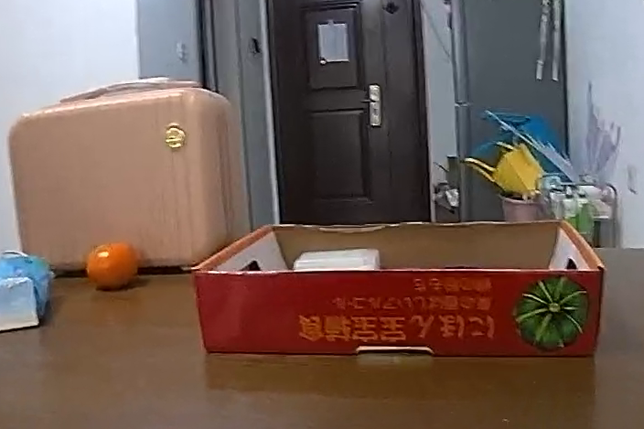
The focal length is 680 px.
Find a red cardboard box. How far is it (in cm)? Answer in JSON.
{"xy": [447, 288], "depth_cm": 50.7}
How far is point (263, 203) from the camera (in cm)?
497.4
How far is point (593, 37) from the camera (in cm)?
241.3
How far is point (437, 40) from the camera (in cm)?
472.1
